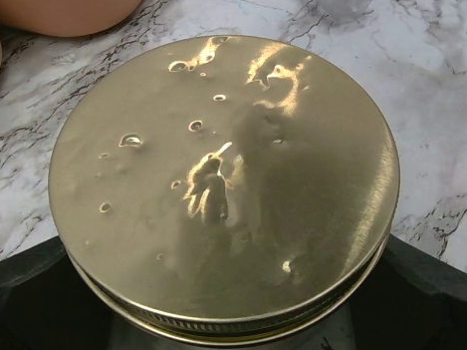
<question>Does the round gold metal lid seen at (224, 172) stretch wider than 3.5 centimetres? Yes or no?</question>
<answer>yes</answer>
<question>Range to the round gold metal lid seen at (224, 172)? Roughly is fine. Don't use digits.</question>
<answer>nine centimetres</answer>
